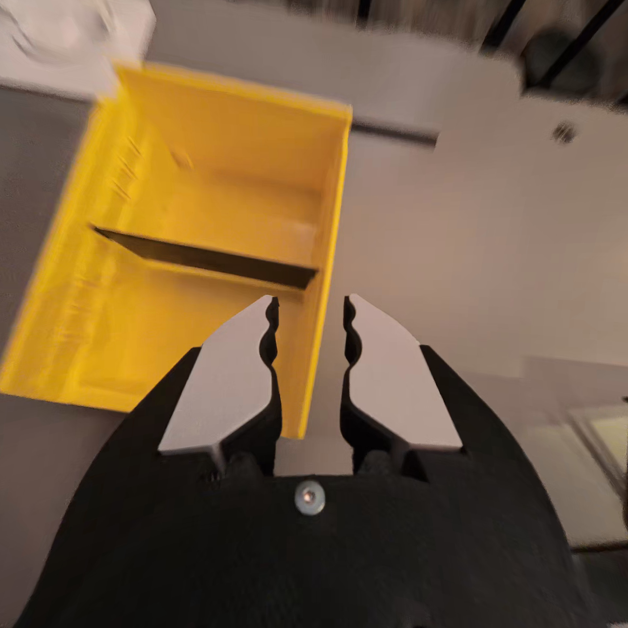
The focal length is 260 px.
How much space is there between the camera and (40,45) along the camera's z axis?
327mm

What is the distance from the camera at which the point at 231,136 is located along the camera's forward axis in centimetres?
27.8

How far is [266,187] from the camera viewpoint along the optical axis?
1.081ft

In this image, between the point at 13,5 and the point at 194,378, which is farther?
the point at 13,5

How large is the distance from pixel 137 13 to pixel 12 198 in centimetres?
29.5

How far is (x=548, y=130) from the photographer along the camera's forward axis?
415 mm

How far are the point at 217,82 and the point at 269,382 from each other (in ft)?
0.917

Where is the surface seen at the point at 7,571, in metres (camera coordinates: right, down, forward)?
(-0.283, 0.237, 0.243)

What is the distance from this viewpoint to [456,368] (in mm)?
310

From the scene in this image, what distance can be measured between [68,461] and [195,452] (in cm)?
31.9

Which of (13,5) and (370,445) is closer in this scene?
(370,445)

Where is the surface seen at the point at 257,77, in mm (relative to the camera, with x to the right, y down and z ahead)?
(-77, -319, 356)

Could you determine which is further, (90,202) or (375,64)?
(375,64)

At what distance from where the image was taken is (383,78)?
1.216 ft

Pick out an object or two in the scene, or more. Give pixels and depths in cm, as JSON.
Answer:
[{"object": "yellow bin", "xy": [102, 322], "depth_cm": 25.2}, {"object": "grey tabletop", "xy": [476, 254], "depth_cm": 33.8}, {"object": "black divider", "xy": [210, 260], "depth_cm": 26.3}]

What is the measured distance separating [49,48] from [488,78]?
0.587 m

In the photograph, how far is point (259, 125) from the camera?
26.0 centimetres

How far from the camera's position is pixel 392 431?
66 mm
